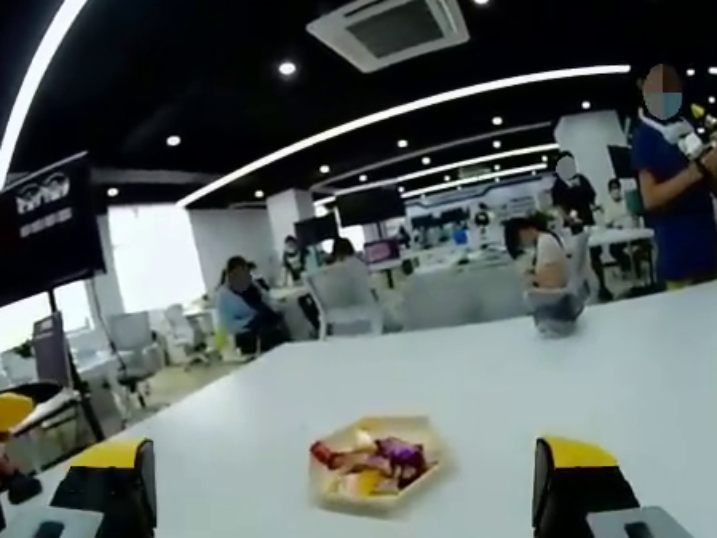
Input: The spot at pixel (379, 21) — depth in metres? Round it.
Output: Its depth is about 1.8 m.
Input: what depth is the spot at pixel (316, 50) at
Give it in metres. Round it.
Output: The depth is 2.3 m.
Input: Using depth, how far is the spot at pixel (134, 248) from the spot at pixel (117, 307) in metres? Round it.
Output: ~1.0 m
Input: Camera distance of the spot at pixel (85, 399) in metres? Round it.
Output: Looks like 0.8 m.
